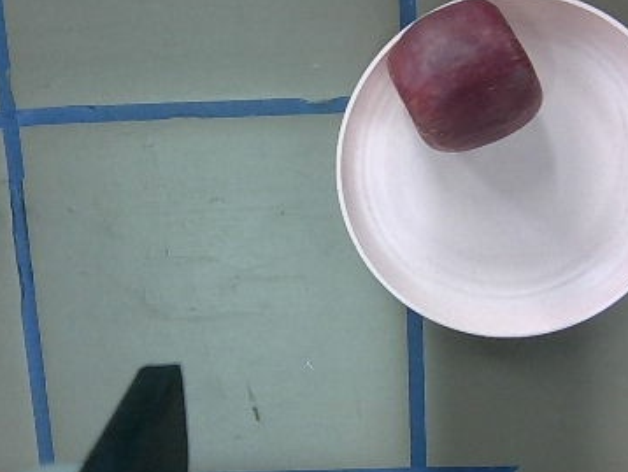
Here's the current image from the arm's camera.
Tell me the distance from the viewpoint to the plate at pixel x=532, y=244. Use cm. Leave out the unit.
47.9
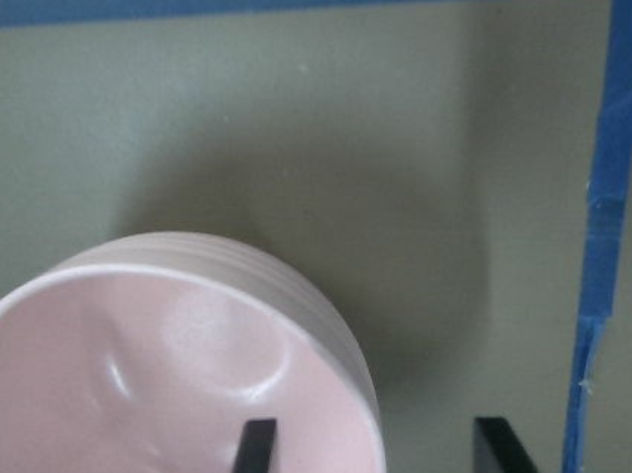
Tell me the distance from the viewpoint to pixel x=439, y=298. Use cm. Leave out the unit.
21.8
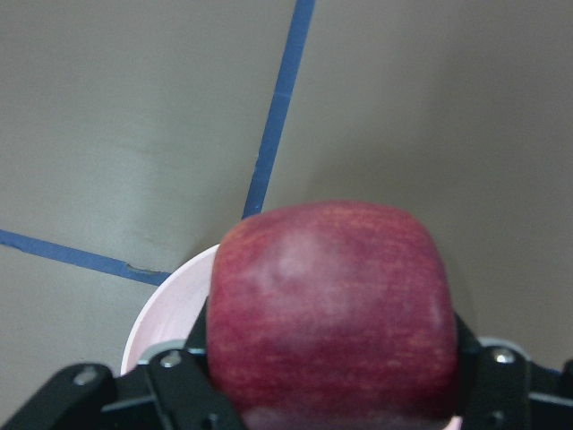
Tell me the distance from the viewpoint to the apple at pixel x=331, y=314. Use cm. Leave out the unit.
10.6
